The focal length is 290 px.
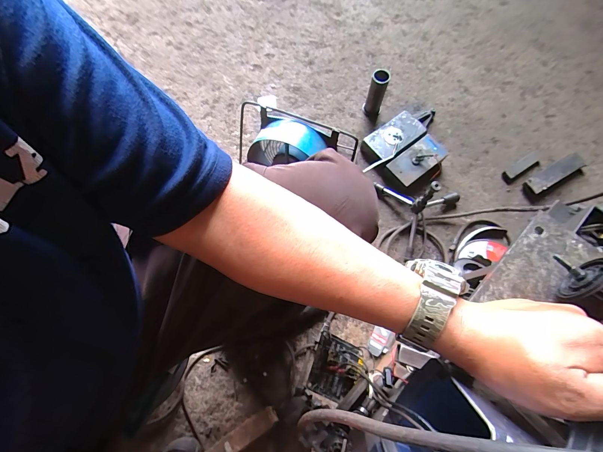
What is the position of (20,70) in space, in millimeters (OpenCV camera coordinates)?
(-138, -76, 143)

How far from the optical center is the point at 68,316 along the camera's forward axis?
0.211 meters

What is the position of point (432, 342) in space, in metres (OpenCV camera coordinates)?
(0.102, 0.090, 0.226)

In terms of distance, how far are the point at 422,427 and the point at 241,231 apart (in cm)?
22.6

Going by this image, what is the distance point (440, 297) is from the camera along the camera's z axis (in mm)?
226

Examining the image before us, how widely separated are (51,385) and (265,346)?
0.502 meters

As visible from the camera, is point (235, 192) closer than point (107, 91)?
No

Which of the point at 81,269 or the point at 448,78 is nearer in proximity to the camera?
the point at 81,269

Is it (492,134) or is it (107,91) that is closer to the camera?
(107,91)

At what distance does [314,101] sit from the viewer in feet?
2.918

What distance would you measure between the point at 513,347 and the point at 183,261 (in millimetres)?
311

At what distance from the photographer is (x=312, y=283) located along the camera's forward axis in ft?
0.767

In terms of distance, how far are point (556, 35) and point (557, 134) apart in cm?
35.8

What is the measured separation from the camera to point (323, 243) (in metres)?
0.238

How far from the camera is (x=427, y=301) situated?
22.5cm

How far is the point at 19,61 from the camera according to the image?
14.3 cm

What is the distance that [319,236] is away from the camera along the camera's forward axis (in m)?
0.243

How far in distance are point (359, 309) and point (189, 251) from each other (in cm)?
15.4

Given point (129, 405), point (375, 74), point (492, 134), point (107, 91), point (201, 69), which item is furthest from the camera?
point (201, 69)

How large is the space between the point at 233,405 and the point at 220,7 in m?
1.207

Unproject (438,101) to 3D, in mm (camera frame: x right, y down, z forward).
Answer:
(409, -370, 869)

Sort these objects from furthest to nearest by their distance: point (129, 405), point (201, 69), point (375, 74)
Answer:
point (201, 69), point (375, 74), point (129, 405)

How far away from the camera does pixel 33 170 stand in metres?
0.161
